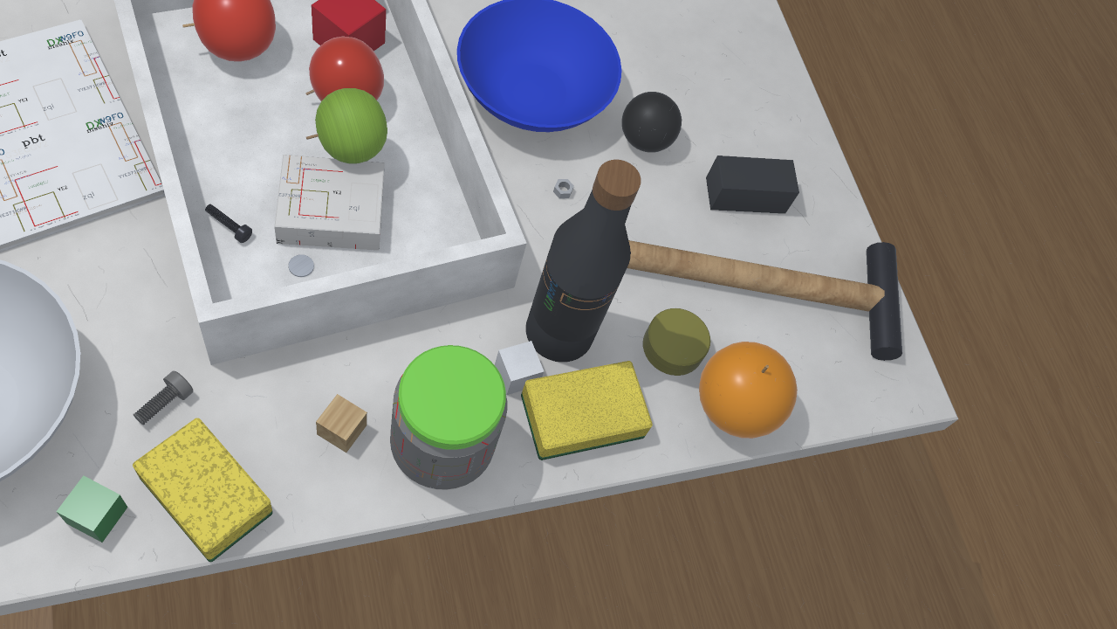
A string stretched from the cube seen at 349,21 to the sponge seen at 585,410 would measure 42.0 centimeters.
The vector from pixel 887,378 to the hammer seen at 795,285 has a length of 11.8 centimeters.
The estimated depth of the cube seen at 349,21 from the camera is 95.2 centimeters.
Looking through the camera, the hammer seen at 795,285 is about 93.7 centimeters away.
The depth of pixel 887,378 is 93.6 centimeters.
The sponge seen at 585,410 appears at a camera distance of 84.0 centimeters.
